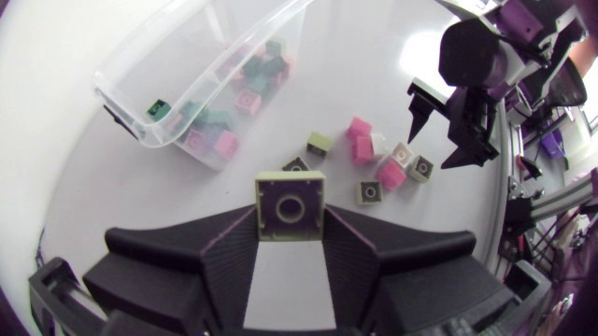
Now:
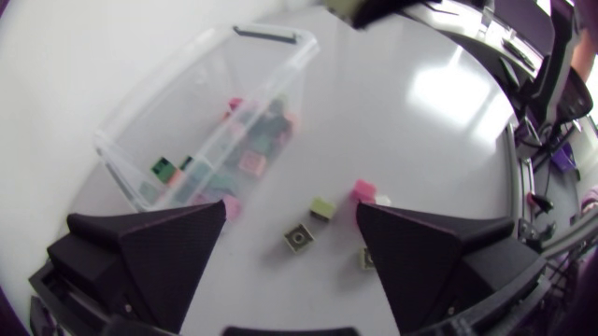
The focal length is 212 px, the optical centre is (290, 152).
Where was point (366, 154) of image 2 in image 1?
[360, 96]
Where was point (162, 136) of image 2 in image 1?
[159, 79]
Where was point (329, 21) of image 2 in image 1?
out of view
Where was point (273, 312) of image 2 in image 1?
[272, 251]
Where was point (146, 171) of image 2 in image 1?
[142, 113]
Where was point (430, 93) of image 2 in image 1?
[422, 50]
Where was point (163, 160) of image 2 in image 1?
[159, 101]
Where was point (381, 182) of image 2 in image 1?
[376, 121]
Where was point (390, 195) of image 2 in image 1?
[385, 133]
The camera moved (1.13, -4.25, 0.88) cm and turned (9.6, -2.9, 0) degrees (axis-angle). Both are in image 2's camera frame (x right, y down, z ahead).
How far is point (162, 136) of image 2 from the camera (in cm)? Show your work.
Same point in image 1: (159, 79)
Lens distortion: too large to triangulate
Depth by eye: about 28.9 cm
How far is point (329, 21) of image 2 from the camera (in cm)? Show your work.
Same point in image 1: out of view, so can't triangulate
Depth by eye: about 65.9 cm
